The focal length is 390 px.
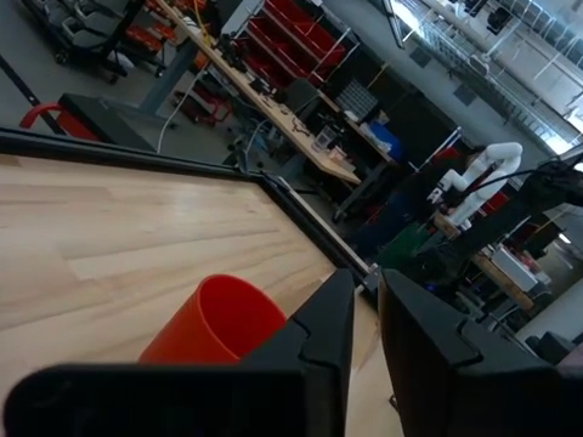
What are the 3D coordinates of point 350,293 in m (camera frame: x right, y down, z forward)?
(0.013, 0.017, 0.087)

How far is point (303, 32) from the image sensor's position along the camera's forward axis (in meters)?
4.558

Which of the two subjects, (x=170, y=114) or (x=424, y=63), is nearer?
(x=170, y=114)

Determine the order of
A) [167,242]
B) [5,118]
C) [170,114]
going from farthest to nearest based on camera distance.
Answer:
[170,114] > [5,118] > [167,242]

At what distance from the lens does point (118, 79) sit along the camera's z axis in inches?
128.61

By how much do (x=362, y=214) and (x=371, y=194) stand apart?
0.750ft

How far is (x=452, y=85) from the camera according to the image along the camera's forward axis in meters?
4.422

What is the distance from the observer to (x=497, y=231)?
0.672 metres

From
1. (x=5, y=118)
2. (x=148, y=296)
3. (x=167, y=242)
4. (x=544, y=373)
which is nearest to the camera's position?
(x=544, y=373)

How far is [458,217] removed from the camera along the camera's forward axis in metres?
2.307

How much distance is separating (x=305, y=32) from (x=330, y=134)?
272.5 centimetres

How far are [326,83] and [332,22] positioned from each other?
0.694 meters

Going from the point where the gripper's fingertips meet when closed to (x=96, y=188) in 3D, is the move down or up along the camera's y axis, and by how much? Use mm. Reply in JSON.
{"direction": "up", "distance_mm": 52}

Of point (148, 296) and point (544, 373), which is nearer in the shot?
point (544, 373)

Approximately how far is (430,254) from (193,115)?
339.3 cm

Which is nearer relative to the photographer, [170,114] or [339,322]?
[339,322]

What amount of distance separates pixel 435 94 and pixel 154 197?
180.25 inches

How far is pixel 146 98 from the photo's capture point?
3.101m

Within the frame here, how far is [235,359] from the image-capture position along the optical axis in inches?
9.36

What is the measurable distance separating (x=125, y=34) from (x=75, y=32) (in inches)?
16.57

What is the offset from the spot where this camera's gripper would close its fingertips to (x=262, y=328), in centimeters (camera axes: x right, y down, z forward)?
(-4.3, 6.7, 20.7)

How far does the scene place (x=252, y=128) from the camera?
147.53 inches

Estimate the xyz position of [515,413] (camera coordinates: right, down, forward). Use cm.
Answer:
(2.4, 2.1, 4.0)

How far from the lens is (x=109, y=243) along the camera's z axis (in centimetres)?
39.2

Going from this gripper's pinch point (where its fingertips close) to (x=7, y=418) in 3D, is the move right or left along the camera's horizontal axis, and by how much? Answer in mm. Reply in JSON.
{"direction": "left", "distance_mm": 48}

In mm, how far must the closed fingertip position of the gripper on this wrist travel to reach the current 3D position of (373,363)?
519

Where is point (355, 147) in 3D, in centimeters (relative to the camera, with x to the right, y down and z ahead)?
(68.3, -75.4, 414.2)
